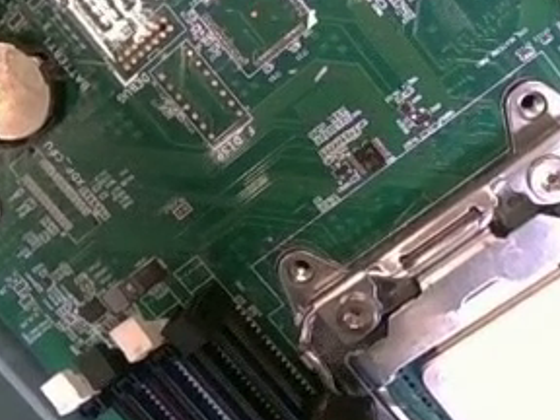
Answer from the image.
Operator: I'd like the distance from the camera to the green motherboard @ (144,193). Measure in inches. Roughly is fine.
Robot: 6 inches
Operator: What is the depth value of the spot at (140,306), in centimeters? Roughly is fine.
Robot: 17 centimeters
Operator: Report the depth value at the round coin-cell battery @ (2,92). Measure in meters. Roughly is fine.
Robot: 0.15 meters
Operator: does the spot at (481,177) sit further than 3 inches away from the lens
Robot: yep
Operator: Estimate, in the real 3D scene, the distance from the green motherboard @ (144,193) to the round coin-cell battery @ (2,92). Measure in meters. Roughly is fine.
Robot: 0.03 meters
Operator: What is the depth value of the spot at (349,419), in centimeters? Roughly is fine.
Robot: 13 centimeters
